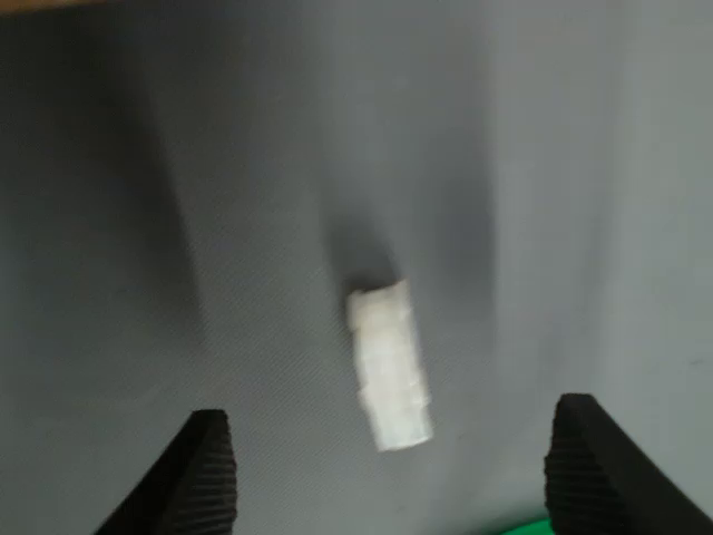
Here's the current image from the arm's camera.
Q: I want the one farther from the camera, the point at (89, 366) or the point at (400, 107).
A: the point at (89, 366)
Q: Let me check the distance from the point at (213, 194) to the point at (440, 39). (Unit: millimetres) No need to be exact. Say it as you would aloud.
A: fifty millimetres
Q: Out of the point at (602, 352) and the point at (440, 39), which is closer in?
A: the point at (440, 39)
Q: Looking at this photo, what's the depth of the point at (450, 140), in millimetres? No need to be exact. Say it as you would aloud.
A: one hundred twenty-five millimetres
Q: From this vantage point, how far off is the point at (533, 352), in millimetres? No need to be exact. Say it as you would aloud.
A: one hundred forty-four millimetres
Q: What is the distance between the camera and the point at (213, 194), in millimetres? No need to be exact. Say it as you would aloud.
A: one hundred twenty-eight millimetres
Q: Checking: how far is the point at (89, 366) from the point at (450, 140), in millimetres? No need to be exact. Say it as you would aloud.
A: eighty-eight millimetres
